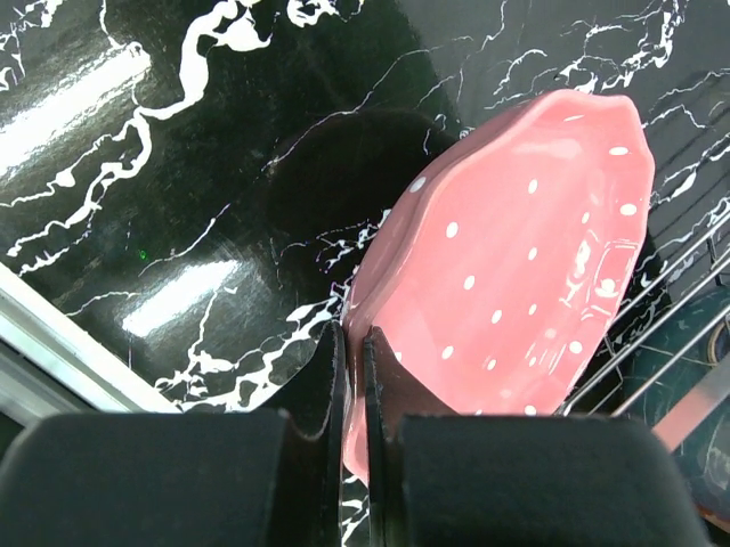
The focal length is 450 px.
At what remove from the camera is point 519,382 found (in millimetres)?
246

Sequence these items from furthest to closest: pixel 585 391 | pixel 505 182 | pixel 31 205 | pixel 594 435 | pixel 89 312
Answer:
pixel 585 391 → pixel 89 312 → pixel 31 205 → pixel 505 182 → pixel 594 435

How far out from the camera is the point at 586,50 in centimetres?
26.2

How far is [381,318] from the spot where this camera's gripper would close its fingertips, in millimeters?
9

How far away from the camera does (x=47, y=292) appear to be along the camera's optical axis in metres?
0.198

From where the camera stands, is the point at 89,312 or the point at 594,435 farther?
the point at 89,312

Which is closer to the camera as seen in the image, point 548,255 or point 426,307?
point 426,307

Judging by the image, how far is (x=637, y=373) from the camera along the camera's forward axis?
13.37 inches

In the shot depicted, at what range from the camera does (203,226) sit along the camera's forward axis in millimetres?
213

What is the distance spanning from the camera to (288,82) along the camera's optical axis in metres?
0.207

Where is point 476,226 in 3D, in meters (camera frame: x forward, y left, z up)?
(0.163, -0.040, 0.019)

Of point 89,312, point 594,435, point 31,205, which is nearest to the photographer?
point 594,435

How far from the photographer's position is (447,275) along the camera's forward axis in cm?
16.7

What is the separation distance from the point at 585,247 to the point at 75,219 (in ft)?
0.786

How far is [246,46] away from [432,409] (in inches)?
7.21

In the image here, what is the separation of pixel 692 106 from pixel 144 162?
353 mm

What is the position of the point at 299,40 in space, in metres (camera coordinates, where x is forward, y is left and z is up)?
(0.203, 0.031, 0.109)

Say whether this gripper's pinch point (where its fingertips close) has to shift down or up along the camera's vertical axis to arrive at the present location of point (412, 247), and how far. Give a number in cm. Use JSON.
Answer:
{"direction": "up", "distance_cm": 2.8}

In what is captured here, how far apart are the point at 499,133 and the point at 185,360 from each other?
0.614 ft

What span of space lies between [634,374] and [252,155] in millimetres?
322

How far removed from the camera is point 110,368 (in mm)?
219

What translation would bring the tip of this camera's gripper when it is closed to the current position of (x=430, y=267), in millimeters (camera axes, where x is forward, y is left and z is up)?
(10, -25, 23)

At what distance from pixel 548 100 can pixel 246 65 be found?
0.132 meters

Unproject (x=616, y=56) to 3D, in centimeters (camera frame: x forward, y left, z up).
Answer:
(27.1, -15.4, 13.7)

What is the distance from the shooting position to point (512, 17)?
23.8 cm

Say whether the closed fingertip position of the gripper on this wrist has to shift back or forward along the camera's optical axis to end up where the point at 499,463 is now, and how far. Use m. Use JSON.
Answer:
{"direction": "back", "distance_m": 0.112}

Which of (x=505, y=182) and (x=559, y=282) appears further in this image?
(x=559, y=282)
